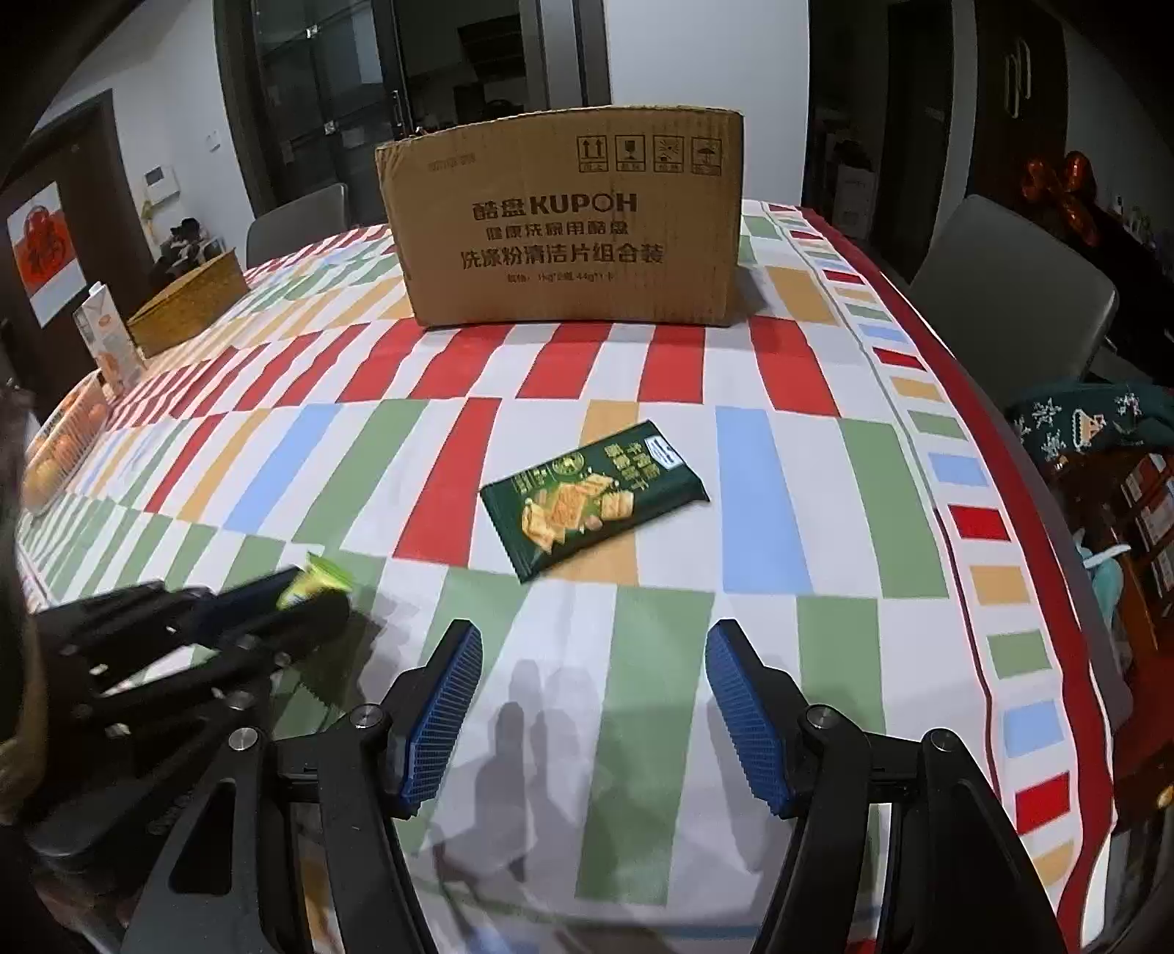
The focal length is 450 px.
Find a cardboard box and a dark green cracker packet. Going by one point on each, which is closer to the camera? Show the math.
Cardboard box: at (605, 213), depth: about 22.9 cm
Dark green cracker packet: at (605, 488), depth: about 18.6 cm
Compare the depths: 18.6 < 22.9
Closer: dark green cracker packet
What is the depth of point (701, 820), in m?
0.111
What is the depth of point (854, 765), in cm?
5.9
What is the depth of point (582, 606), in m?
0.165
